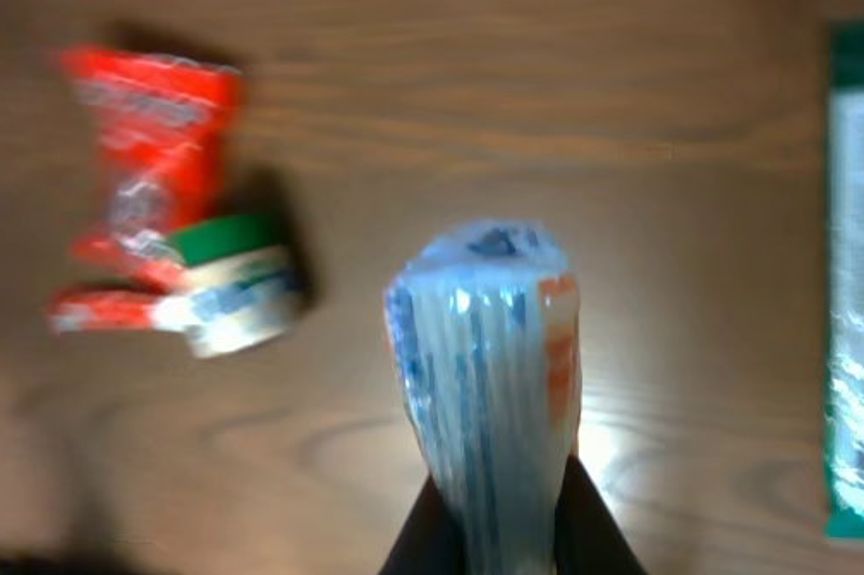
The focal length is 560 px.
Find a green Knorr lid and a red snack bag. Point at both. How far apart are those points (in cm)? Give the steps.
Green Knorr lid: pixel (219, 237), depth ~ 34.5 cm
Red snack bag: pixel (162, 98), depth ~ 36.1 cm
Gap across the image ~ 10.4 cm
Depth gap = 36.1 - 34.5 = 1.6 cm
Total distance = sqrt(gap across the image**2 + depth gap**2) = sqrt(10.4**2 + 1.6**2) = 10.5 cm
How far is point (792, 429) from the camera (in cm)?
34.1
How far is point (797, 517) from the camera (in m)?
0.354
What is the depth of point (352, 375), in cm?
41.1
